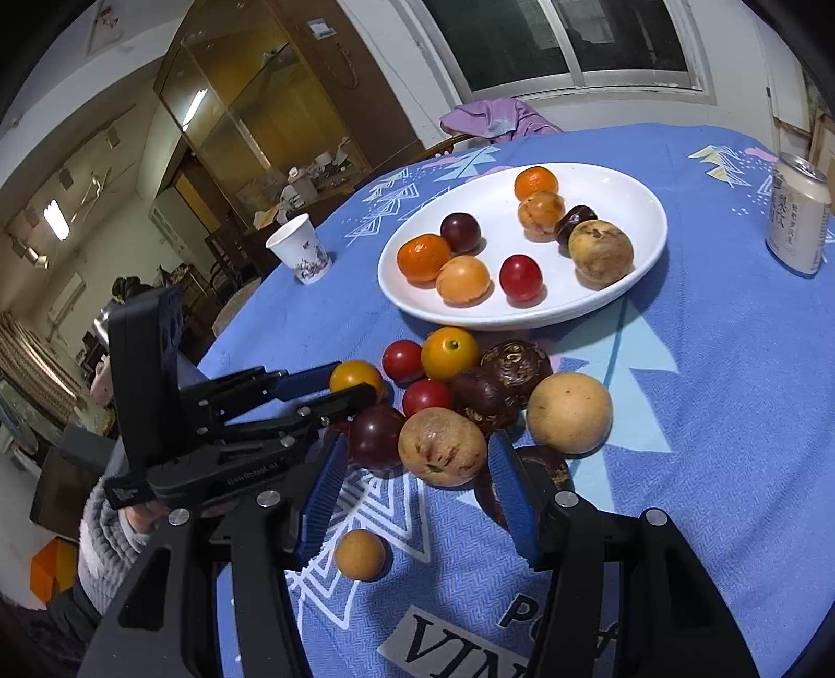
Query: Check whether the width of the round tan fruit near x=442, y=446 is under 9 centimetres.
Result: yes
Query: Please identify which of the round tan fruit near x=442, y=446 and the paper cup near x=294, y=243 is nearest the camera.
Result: the round tan fruit
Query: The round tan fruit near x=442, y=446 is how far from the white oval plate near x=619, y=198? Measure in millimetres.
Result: 269 millimetres
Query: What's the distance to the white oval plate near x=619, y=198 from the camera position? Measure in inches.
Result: 9.0 inches
